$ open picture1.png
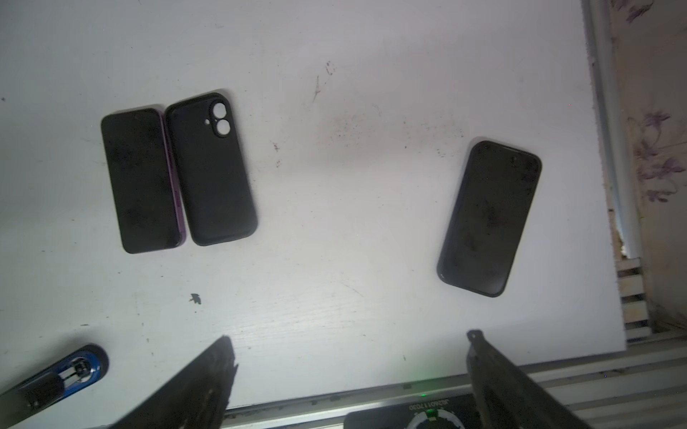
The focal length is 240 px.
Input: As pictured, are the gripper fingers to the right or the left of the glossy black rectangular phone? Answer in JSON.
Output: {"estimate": "right"}
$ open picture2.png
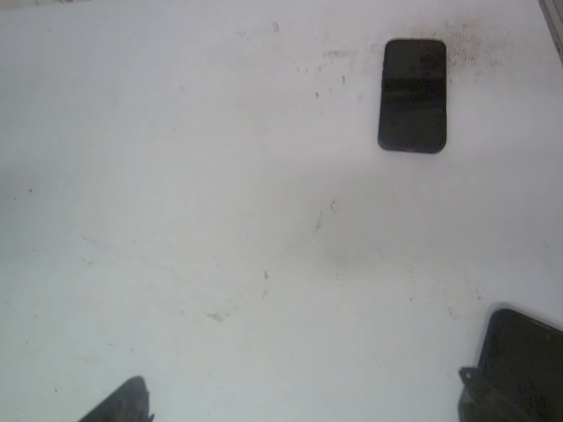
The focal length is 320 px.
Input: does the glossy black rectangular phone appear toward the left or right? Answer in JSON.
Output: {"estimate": "right"}
